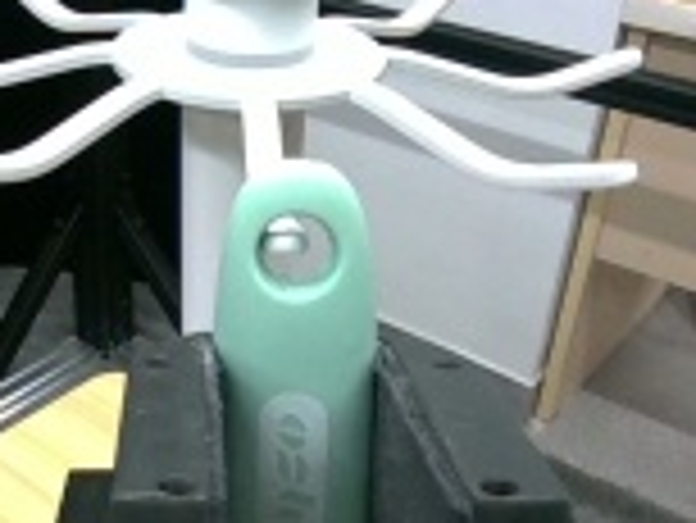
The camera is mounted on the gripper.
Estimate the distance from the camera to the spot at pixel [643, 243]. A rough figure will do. Estimated at 151 cm.
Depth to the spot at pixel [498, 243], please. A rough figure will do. The depth is 161 cm.
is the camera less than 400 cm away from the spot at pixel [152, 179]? yes
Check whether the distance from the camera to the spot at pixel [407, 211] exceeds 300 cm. no
